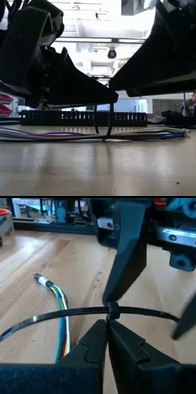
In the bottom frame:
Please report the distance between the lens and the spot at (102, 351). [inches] 2.6 in
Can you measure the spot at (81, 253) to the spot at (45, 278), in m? 0.126 m
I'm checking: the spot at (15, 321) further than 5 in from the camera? yes
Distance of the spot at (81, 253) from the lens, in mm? 364 mm
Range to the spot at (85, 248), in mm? 400 mm
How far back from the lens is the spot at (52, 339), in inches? 6.5 in
